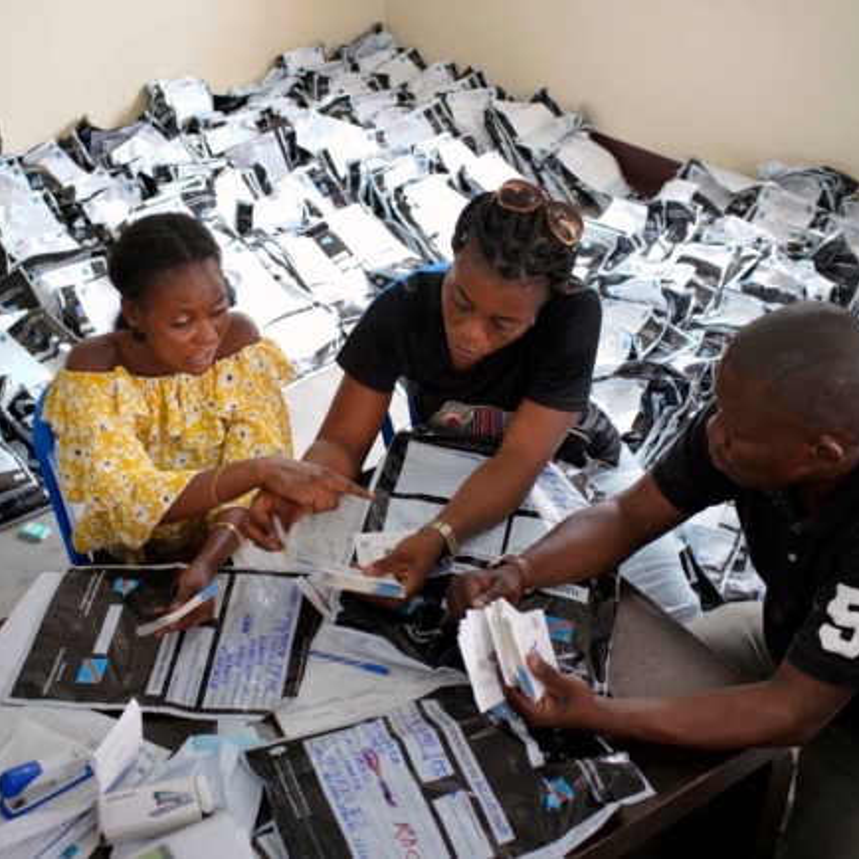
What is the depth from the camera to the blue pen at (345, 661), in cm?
132.1
